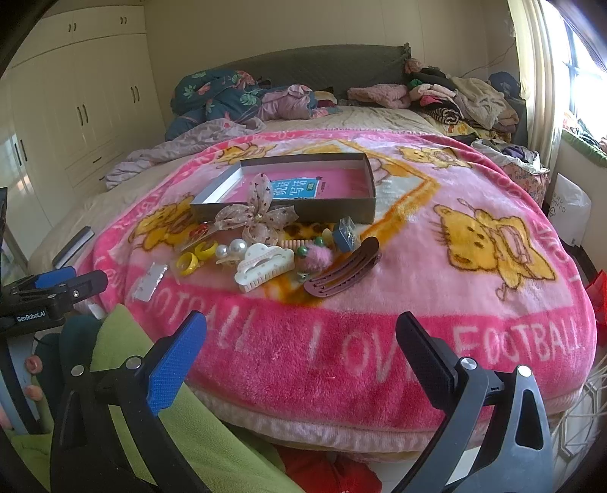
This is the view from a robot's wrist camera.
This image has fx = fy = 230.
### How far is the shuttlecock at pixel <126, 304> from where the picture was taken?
I don't see a shuttlecock.

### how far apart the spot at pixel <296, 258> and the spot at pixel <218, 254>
I'd say 88 mm.

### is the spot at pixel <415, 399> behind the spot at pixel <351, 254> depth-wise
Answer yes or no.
no

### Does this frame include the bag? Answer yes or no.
yes

